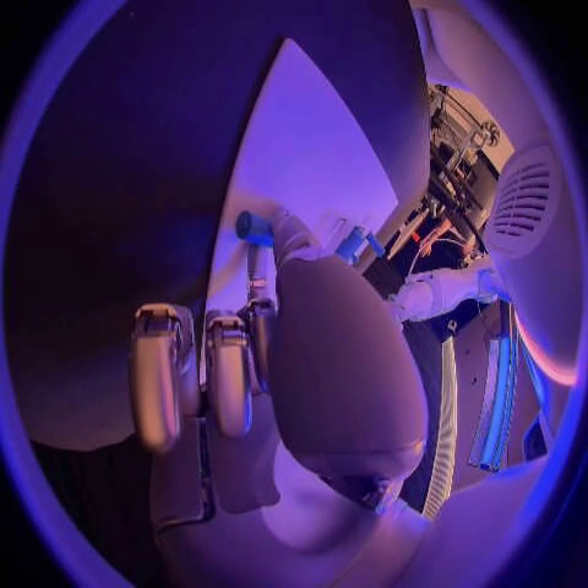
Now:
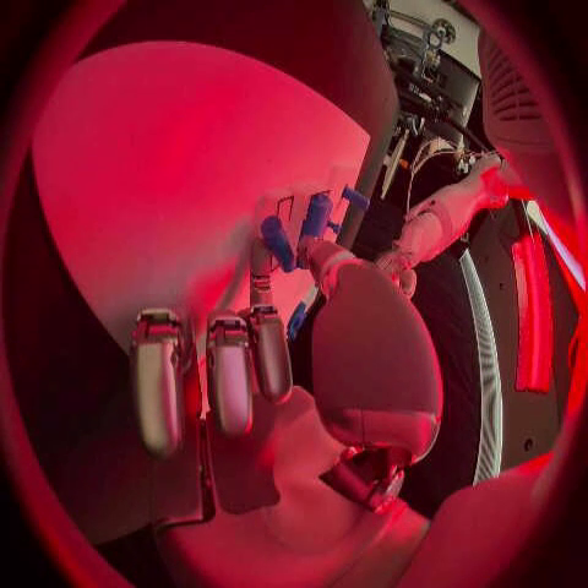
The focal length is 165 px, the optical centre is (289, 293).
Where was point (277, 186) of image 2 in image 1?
[339, 205]
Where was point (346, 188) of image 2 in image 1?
[370, 232]
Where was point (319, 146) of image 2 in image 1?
[368, 194]
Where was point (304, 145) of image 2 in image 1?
[362, 189]
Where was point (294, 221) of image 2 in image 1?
[340, 234]
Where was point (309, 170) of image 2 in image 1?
[356, 206]
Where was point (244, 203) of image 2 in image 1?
[322, 204]
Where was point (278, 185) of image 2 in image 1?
[340, 205]
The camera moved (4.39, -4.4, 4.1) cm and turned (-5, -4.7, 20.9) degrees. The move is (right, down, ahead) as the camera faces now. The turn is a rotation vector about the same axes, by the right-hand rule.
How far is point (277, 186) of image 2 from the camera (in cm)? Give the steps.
Same point in image 1: (339, 205)
Lens distortion: too large to triangulate
Depth ≈ 11.7 cm
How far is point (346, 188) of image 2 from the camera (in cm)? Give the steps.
Same point in image 1: (370, 232)
Lens distortion: too large to triangulate
Depth ≈ 22.2 cm
